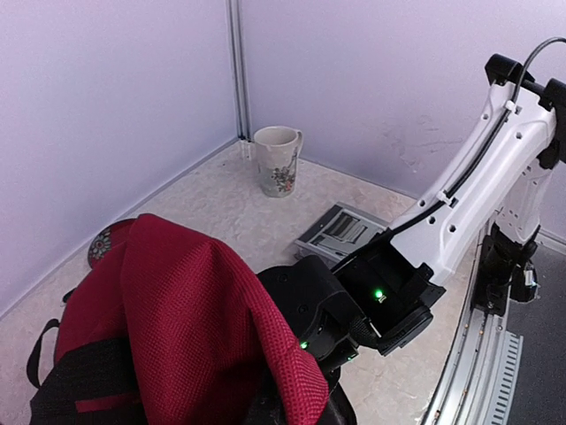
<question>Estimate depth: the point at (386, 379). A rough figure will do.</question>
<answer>about 38 cm</answer>
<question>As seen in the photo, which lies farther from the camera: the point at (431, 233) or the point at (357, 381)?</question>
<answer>the point at (357, 381)</answer>
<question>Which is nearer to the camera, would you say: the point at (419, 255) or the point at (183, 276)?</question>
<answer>the point at (183, 276)</answer>
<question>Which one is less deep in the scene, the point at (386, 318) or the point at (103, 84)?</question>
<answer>the point at (386, 318)</answer>
